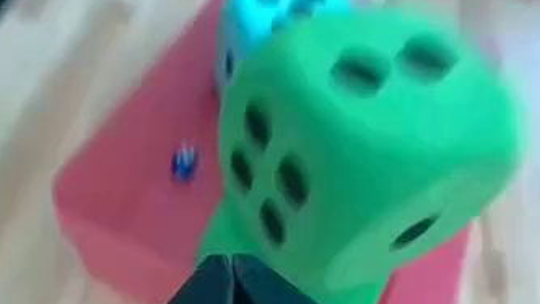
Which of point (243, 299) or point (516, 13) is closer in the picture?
point (243, 299)

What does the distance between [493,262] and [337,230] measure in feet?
0.687

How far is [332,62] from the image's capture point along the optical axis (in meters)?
0.176

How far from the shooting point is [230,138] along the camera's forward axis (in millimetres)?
207

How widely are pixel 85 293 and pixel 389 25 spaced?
0.648ft

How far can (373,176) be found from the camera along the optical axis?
6.24 inches

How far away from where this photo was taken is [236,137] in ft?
0.662

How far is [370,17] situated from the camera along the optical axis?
0.195 meters

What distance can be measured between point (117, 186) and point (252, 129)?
3.55 inches

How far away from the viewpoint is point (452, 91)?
0.178 m

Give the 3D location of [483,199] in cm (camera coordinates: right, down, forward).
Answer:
(7.2, 1.7, 19.3)

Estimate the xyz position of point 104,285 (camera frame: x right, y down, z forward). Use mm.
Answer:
(-89, 72, 272)

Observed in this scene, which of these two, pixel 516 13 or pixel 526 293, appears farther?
pixel 516 13

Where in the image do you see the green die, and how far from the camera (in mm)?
(365, 140), 159 mm

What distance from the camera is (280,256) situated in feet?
0.647

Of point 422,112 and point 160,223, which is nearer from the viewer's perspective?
point 422,112

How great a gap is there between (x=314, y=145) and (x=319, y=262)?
0.046 meters

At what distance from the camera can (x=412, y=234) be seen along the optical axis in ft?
0.625
